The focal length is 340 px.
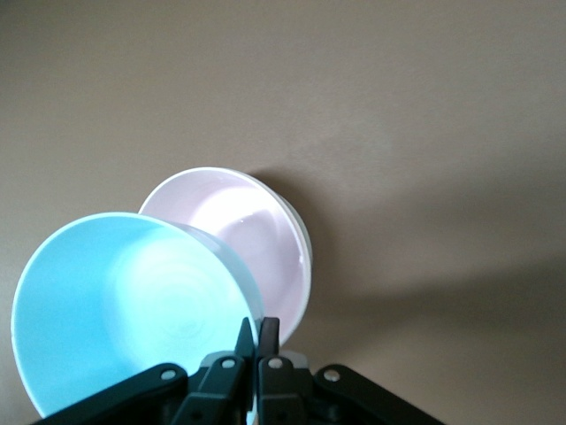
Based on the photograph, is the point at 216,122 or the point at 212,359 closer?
the point at 212,359

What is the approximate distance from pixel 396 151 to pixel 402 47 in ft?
0.210

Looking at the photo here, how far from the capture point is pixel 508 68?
19.2 centimetres

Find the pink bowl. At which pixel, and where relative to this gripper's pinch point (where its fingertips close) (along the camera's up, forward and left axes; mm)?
(256, 240), offset (41, 83, 10)

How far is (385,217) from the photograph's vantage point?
22.2 centimetres

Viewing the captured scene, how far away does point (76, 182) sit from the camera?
312 millimetres

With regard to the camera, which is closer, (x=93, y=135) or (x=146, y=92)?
(x=146, y=92)

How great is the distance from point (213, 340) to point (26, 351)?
0.280 feet

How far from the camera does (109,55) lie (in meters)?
0.288

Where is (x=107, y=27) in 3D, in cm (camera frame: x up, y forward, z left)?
(15.8, 28.6, 15.0)

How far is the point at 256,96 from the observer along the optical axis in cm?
24.6

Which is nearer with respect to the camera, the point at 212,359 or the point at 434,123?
the point at 212,359

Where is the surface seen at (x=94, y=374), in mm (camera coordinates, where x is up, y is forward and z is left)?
(-83, 175, 99)

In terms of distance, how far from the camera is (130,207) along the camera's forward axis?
293 mm

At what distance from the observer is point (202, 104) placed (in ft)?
0.858

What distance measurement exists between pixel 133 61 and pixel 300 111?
15.3 cm

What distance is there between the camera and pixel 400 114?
0.214 meters

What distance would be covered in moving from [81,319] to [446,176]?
8.72 inches
